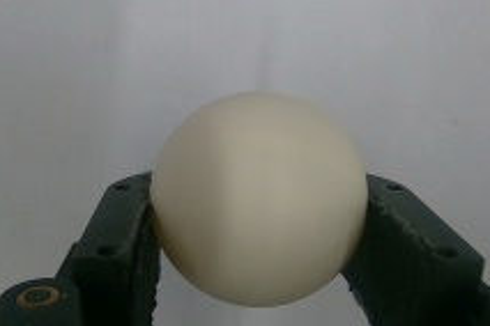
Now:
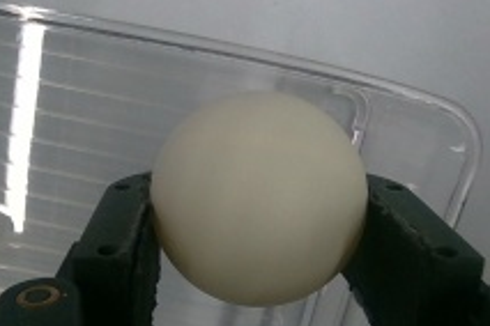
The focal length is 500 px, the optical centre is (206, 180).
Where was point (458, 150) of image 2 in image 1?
out of view
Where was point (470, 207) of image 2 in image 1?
out of view
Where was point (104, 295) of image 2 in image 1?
on the gripper
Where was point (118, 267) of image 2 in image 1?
on the gripper
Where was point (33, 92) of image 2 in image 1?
out of view
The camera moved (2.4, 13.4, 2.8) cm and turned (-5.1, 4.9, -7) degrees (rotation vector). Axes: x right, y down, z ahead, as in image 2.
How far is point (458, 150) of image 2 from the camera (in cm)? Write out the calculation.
Same point in image 1: out of view, so can't triangulate
Depth ≈ 17.1 cm
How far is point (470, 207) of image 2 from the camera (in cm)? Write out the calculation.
Same point in image 1: out of view, so can't triangulate
Depth ≈ 17.7 cm
